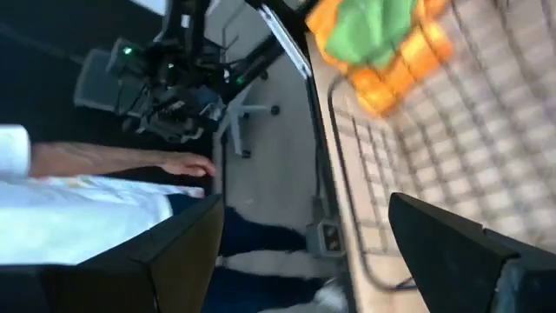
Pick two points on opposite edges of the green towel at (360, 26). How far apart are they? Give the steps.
Physical size ≈ 10.6 cm
Endpoints: (337, 22), (405, 36)
Apparent size = √((405 − 337)² + (36 − 22)²) = 69 px
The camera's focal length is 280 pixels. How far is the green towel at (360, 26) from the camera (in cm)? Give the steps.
Depth = focal length × physical size / apparent size = 280 × 10.6 / 69 = 43.0 cm
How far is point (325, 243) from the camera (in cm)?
37.3
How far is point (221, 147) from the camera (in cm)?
251.5
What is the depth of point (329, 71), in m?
0.525
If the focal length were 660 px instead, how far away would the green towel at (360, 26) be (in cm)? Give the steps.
Depth = focal length × physical size / apparent size = 660 × 10.6 / 69 = 101.4 cm
